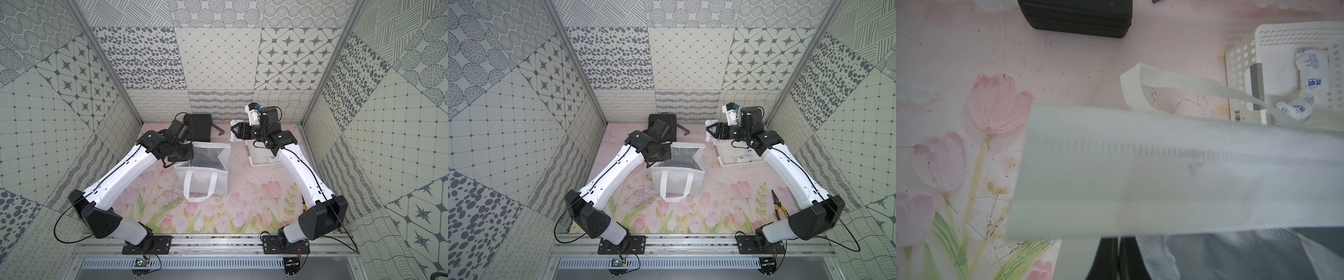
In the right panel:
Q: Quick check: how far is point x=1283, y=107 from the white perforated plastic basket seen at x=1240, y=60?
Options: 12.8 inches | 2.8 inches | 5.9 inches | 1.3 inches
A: 5.9 inches
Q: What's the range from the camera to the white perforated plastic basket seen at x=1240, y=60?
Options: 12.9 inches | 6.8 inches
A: 12.9 inches
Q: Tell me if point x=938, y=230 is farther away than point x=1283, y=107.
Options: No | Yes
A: No
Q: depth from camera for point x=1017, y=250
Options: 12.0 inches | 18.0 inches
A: 12.0 inches
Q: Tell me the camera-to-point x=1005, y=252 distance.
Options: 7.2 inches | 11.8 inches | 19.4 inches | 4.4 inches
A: 11.8 inches
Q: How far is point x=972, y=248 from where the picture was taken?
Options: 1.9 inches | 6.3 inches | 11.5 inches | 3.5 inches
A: 11.5 inches
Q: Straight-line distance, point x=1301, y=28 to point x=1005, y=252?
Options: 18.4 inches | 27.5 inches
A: 27.5 inches
